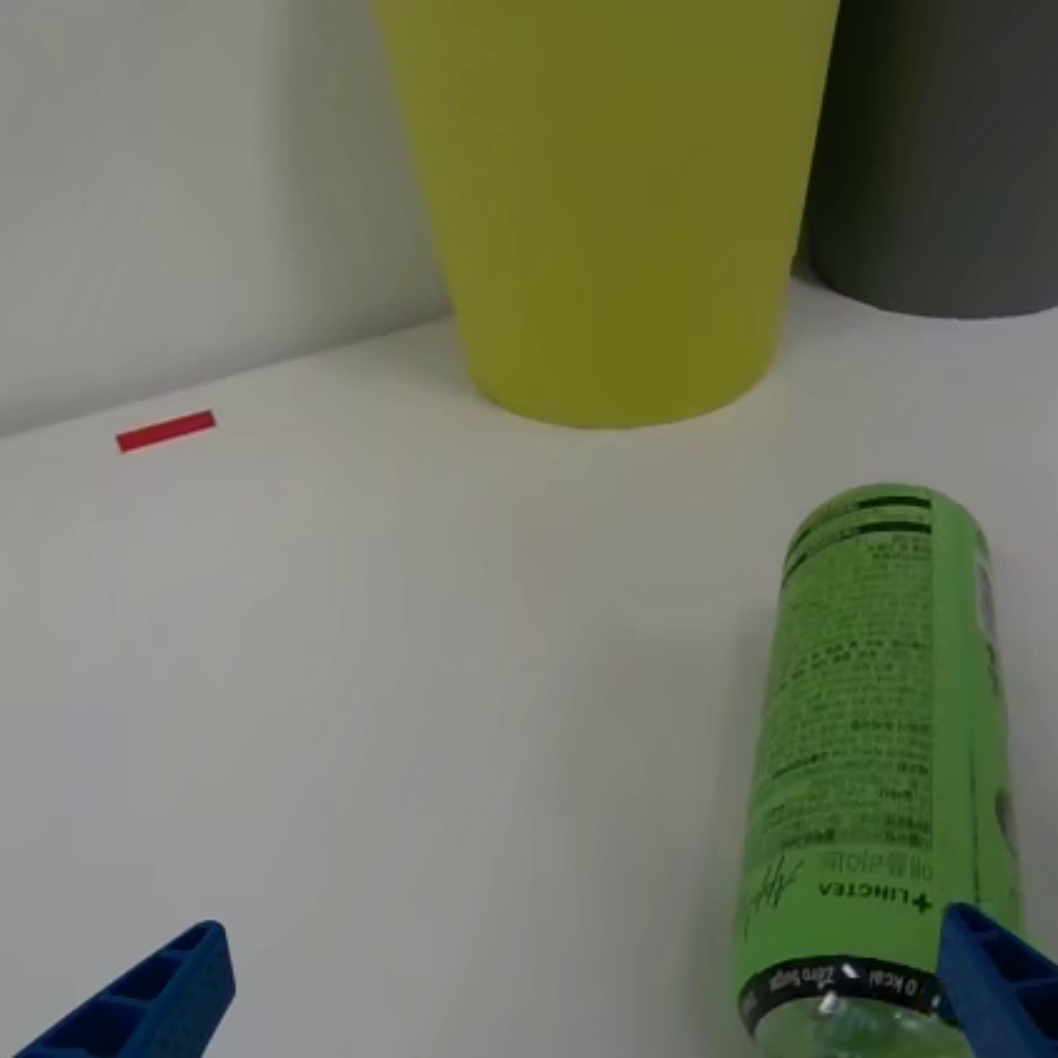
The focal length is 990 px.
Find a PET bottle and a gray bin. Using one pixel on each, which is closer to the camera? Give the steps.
PET bottle: pixel (881, 780), depth ≈ 21.6 cm
Gray bin: pixel (996, 81), depth ≈ 43.0 cm
Comparison: 21.6 < 43.0
Answer: PET bottle
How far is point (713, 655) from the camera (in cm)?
33.5
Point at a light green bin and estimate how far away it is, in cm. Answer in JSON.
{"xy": [612, 106], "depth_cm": 34.7}
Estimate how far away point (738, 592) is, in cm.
35.8
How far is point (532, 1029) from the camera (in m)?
0.243
